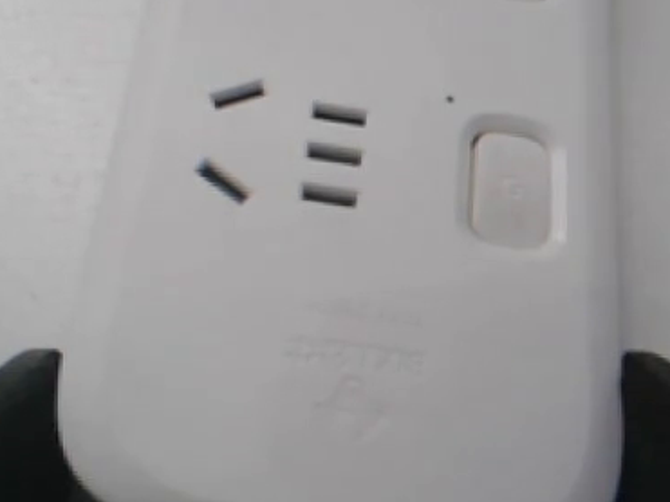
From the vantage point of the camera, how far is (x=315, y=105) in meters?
0.110

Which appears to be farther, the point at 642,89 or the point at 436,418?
the point at 642,89

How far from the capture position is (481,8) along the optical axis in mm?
120

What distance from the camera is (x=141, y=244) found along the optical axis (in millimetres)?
100

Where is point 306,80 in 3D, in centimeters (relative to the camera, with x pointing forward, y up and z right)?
(11.0, 2.1, -0.4)

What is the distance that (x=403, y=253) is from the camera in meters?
0.104

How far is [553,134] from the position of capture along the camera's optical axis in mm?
115

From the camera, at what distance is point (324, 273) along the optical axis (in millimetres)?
101

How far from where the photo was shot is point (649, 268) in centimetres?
14.5

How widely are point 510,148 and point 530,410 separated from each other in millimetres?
33

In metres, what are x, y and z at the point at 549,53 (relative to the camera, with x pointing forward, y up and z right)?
(0.119, 0.027, 0.029)

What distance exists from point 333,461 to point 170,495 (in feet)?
0.055

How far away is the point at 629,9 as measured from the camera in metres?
0.164

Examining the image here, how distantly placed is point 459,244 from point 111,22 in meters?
0.076

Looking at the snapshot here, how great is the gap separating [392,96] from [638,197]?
2.32 inches

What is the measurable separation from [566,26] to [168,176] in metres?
0.059

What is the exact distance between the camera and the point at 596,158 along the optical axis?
11.5 centimetres

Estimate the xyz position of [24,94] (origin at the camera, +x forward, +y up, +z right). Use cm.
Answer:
(14.0, 2.5, -4.9)

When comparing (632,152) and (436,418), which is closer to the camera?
(436,418)

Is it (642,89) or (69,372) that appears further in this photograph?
(642,89)
